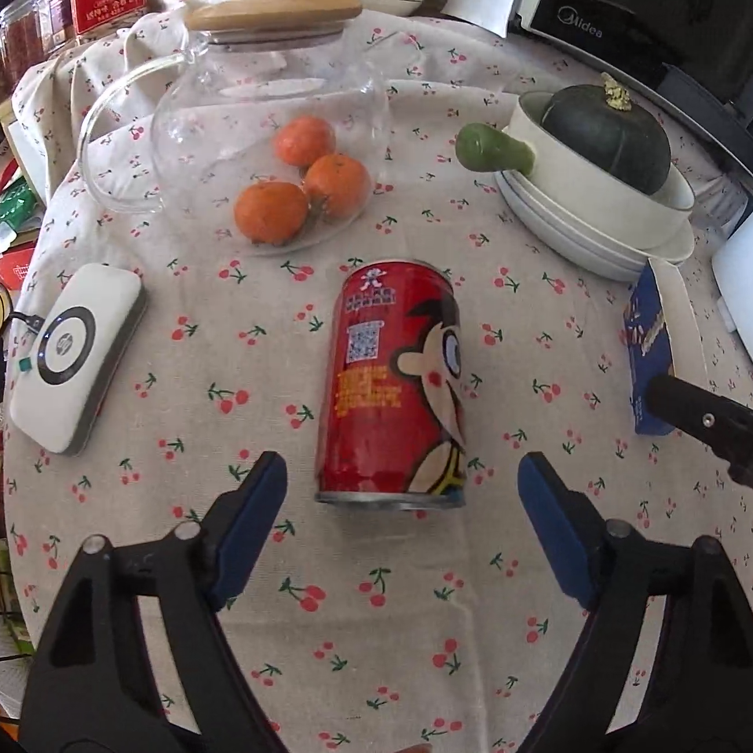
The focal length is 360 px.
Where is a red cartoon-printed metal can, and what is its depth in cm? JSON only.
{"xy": [392, 435], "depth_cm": 9.9}
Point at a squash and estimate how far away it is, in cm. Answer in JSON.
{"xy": [598, 121], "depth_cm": 15.9}
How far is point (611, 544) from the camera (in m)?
0.06
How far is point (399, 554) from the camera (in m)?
0.13
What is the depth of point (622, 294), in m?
0.22
